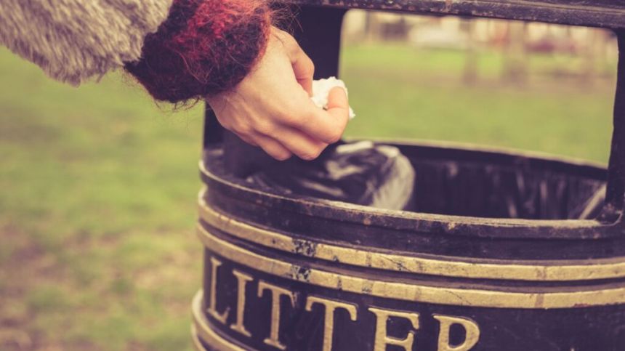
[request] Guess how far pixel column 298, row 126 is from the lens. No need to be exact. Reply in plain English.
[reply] It's about 1.2m away.
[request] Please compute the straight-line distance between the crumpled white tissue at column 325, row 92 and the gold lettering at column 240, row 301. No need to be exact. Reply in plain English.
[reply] Just about 0.3m.
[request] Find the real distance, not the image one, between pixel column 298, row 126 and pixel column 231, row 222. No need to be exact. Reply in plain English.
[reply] It comes to 0.2m.
